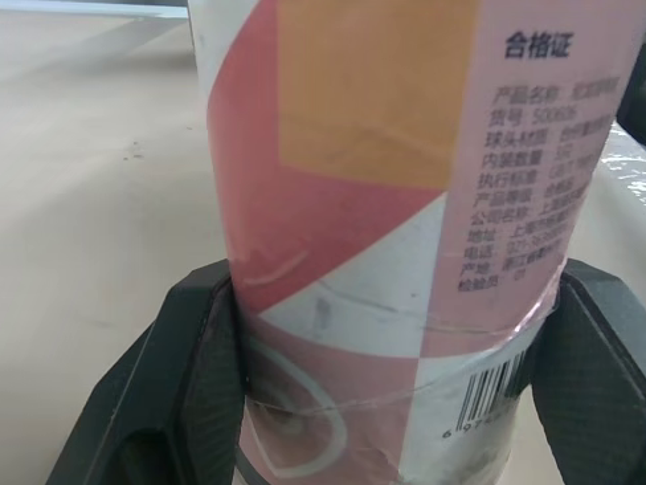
<question>Is it pixel 640,240 or pixel 321,212 that's farther from the camera? Answer in a sentence.</question>
<answer>Pixel 640,240 is deeper.</answer>
<question>What's farther from the viewpoint: pixel 364,415 or pixel 78,203? Answer in a sentence.</question>
<answer>My answer is pixel 78,203.</answer>
<question>Tell me: pixel 501,145 or pixel 219,269, which is nearer the camera? Tell me briefly.</question>
<answer>Going with pixel 501,145.</answer>
<question>Along the viewing direction, how far away is pixel 306,219 in inches? Answer in a sentence.</question>
<answer>Its depth is about 2.4 inches.</answer>
<question>How far is pixel 78,203 to pixel 306,219 in inches? Tell me briefly.</question>
<answer>Estimated: 6.3 inches.</answer>
